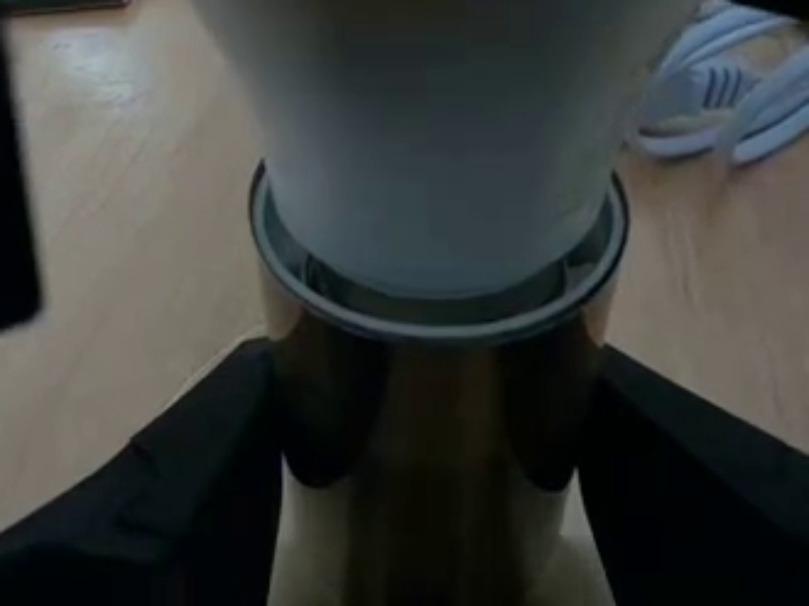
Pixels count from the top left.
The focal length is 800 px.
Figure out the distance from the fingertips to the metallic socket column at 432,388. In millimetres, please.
33 mm.
